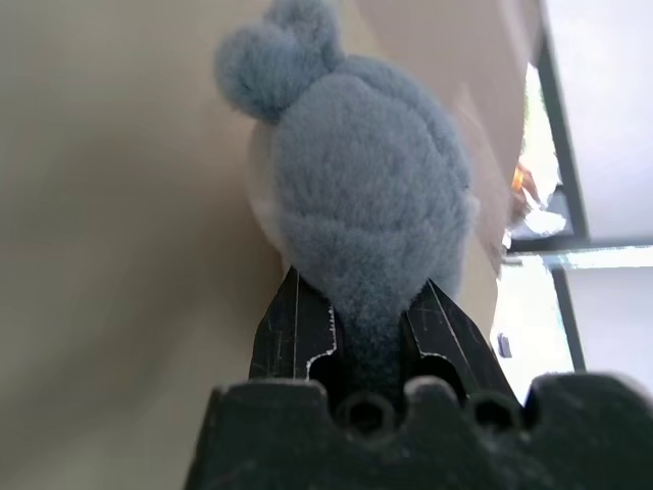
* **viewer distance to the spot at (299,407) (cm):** 5.6
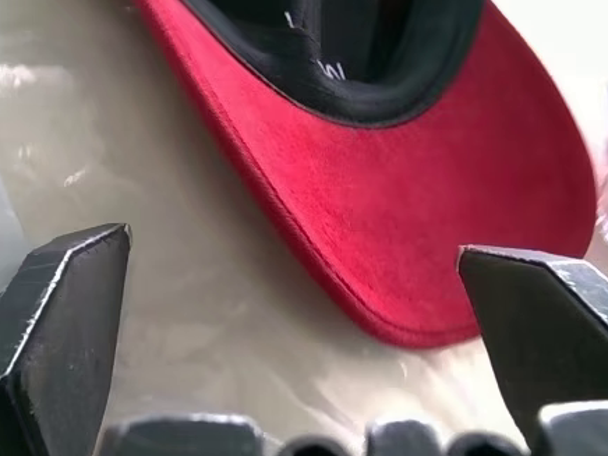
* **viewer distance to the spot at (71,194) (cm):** 11.1
